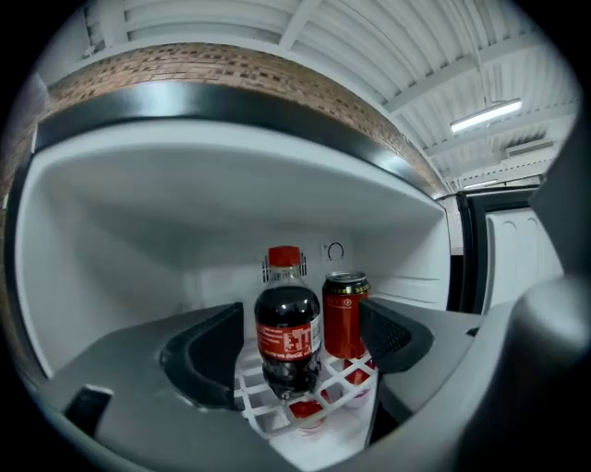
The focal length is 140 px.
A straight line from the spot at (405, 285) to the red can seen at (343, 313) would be 6.1 inches long.
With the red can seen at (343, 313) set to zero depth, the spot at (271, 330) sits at -2.1 inches.
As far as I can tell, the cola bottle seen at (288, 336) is 3.7 inches from the camera.
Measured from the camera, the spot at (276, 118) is 1.6 inches away.
